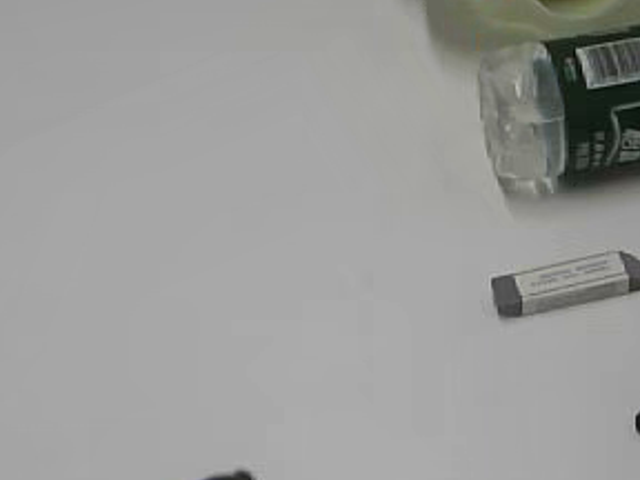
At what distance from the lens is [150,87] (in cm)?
56.3

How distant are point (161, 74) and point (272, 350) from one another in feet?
0.625

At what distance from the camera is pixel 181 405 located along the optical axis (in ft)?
1.413

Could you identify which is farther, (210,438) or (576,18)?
(576,18)

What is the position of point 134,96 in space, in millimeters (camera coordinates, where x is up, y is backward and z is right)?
(71, -560, -91)

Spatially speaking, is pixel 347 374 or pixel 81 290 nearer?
pixel 347 374

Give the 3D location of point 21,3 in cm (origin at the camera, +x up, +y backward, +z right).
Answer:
(12.9, -62.4, -16.1)

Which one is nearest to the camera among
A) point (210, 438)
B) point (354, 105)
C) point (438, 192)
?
point (210, 438)

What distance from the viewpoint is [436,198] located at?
48.6cm

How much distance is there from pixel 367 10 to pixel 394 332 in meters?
0.215

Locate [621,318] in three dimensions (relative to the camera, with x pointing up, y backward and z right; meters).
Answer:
(-0.032, -0.429, 0.121)

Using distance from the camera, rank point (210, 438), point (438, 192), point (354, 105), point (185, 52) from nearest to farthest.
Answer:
point (210, 438), point (438, 192), point (354, 105), point (185, 52)

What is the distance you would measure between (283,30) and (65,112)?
0.118m

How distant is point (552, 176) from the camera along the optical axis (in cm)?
47.5

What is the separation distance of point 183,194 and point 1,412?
0.415 feet

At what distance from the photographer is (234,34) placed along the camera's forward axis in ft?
1.920

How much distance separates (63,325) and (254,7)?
0.718ft

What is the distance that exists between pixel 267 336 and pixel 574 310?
0.410 feet

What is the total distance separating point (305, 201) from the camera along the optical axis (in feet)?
1.627

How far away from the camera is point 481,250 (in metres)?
0.463

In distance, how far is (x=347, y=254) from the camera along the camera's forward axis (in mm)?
471

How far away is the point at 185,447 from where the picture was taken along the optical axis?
1.369 ft
